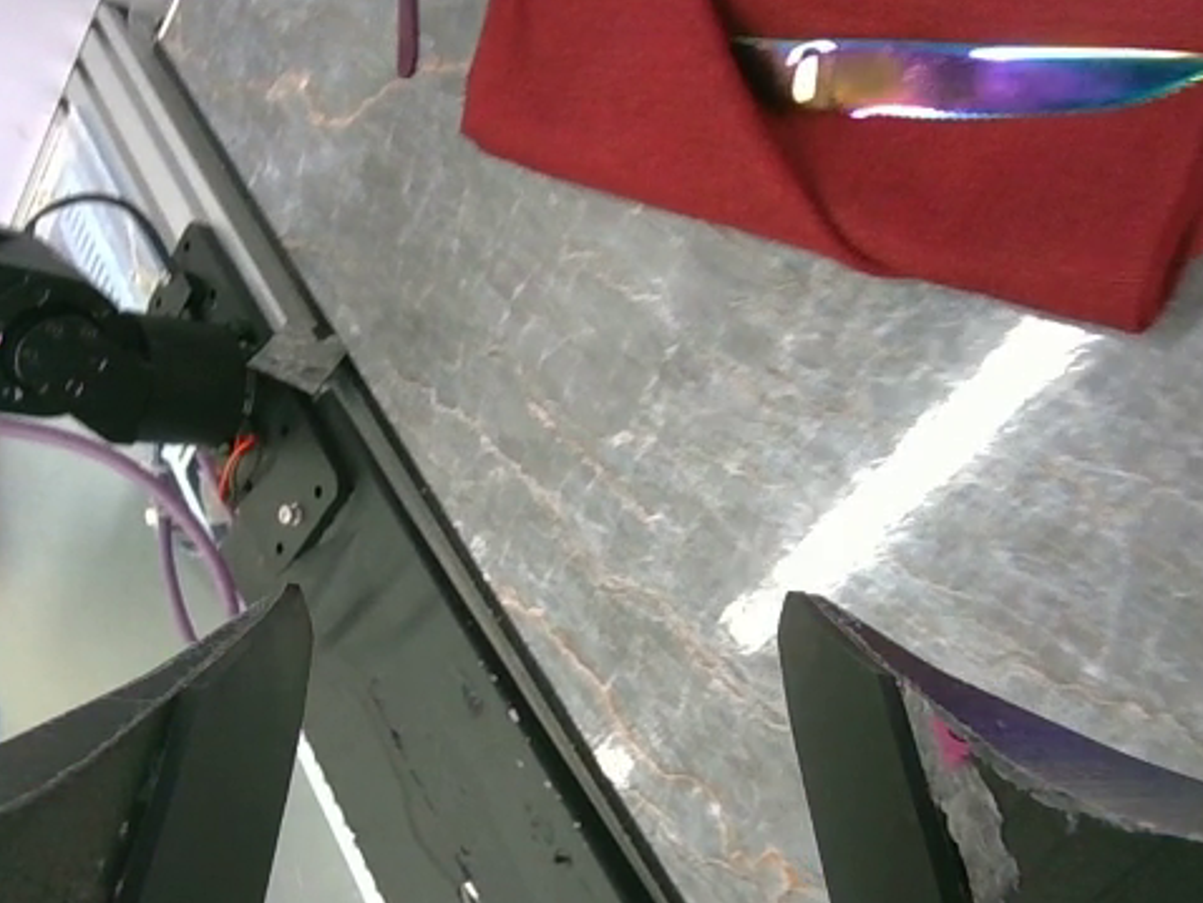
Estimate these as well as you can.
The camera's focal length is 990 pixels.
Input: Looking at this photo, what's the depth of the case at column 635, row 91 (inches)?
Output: Approximately 12.5 in.
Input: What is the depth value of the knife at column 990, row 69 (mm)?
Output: I'd say 256 mm.
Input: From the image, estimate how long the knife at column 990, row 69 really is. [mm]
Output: Probably 120 mm.
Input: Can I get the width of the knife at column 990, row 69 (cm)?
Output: Maybe 1.9 cm.
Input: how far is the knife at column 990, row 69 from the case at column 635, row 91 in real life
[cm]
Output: ~10.9 cm
